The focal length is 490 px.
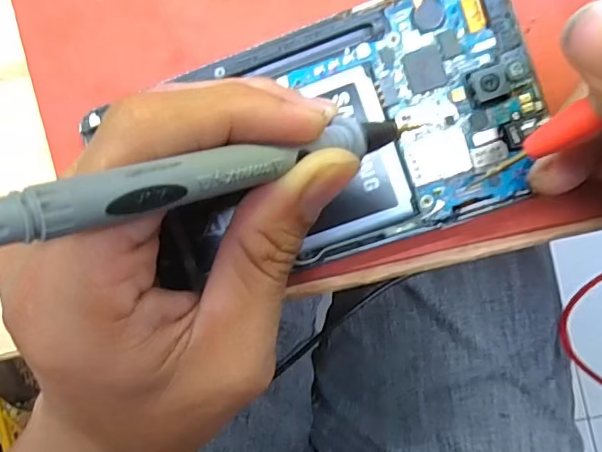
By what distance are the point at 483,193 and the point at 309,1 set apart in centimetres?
8.7

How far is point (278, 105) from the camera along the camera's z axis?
0.111 meters

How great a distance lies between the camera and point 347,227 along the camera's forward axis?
16.6cm

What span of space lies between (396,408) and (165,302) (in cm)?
26.7

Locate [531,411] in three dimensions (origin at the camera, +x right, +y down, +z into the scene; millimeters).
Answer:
(138, 113, 325)

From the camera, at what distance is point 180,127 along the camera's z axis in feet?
0.319

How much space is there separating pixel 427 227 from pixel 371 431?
0.755ft

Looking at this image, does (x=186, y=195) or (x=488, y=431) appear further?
(x=488, y=431)

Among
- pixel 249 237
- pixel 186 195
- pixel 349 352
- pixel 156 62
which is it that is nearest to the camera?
pixel 186 195

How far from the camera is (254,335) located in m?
0.121

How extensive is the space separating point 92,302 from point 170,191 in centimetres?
2.7

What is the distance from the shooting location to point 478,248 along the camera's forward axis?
0.606 feet

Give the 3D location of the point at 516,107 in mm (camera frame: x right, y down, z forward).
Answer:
(67, -38, 168)

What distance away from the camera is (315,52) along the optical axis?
0.166 metres

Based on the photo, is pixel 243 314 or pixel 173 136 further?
pixel 243 314

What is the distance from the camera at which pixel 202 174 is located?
96mm

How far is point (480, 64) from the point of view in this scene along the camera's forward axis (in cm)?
16.7

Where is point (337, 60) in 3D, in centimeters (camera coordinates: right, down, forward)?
(1.1, -5.5, 16.5)

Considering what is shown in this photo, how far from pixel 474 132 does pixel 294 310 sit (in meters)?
0.140

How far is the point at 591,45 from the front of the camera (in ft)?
0.404

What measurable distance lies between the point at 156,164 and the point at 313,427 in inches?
13.55

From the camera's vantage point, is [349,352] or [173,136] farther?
[349,352]

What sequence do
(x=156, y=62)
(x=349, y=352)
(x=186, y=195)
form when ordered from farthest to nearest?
(x=349, y=352) → (x=156, y=62) → (x=186, y=195)
